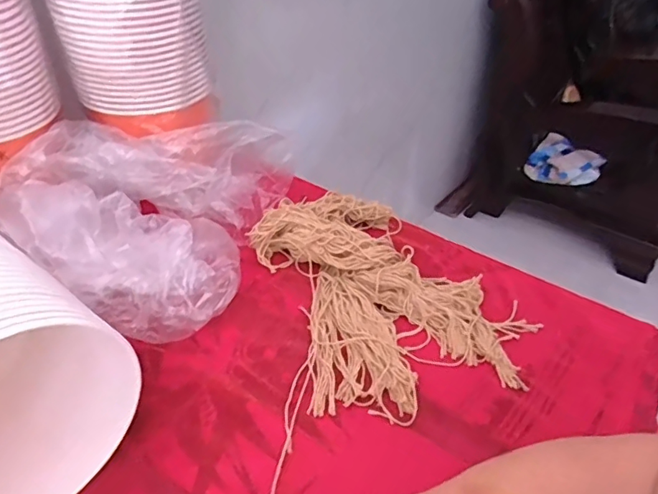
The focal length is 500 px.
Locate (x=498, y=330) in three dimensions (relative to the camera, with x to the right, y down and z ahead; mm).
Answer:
(168, 83, 486)

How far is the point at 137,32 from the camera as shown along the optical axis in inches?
21.76

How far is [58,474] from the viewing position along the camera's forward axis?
14.73 inches

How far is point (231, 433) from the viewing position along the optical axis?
405 millimetres

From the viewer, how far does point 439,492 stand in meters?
0.296

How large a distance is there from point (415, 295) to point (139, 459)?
0.934 ft

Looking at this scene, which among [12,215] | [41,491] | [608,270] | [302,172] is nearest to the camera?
[41,491]

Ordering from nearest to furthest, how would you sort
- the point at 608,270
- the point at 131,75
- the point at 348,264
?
the point at 348,264 < the point at 131,75 < the point at 608,270

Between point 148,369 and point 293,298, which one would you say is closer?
point 148,369

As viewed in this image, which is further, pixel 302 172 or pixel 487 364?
pixel 302 172

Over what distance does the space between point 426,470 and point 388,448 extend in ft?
0.111

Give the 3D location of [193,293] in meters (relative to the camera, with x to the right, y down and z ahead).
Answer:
(-0.131, 0.045, 0.486)

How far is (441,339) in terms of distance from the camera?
481mm

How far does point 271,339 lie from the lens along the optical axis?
487 millimetres

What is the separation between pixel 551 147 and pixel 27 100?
1.650 metres

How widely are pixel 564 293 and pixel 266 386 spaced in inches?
13.11

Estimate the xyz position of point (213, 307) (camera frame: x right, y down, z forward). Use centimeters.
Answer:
(-11.4, 6.0, 49.5)

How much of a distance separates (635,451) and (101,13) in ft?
2.041

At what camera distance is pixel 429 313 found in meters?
0.495

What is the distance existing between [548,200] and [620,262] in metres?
0.327

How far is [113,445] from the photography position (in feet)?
1.271

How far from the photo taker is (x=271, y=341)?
19.09 inches

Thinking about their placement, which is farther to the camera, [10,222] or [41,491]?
[10,222]
